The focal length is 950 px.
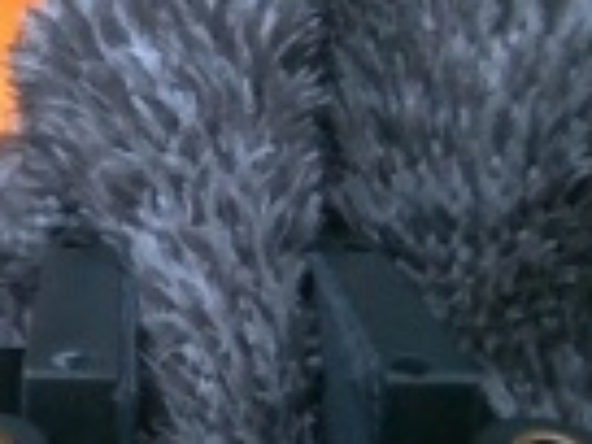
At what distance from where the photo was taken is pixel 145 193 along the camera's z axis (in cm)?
8.5

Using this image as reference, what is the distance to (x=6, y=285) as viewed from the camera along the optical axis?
88mm

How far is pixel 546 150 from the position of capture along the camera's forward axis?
9.3 cm

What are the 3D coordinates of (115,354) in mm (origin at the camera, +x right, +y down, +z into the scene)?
(-14, 10, 72)

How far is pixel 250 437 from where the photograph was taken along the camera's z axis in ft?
0.262

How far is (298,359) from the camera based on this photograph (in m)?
0.084

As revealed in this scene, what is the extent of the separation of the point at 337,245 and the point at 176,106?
0.021m

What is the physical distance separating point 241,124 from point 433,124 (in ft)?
0.062

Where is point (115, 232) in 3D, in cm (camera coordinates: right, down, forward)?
(-1.7, 0.1, 8.7)

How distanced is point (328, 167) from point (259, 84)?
11 mm

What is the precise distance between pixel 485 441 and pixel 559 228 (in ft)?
0.098

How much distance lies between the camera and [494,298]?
0.097 m

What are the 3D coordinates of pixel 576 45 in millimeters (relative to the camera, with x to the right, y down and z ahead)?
(24, -16, 90)

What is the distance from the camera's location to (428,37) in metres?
0.092

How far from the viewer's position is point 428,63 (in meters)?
0.092

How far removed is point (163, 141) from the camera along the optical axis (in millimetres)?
84

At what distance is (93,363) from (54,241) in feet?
0.073
